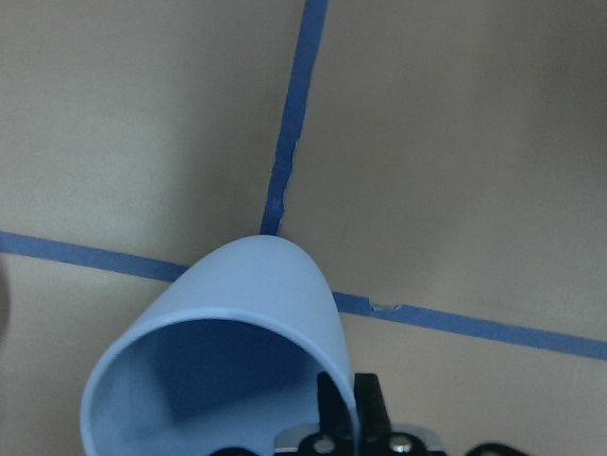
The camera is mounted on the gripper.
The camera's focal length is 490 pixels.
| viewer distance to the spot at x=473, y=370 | 0.250 meters |
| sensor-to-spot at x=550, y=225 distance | 0.236 meters |
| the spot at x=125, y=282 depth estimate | 0.239 meters |
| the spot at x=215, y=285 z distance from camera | 0.155 meters |
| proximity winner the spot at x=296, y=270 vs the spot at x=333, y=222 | the spot at x=296, y=270 |
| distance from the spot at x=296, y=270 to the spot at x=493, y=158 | 0.109 meters |
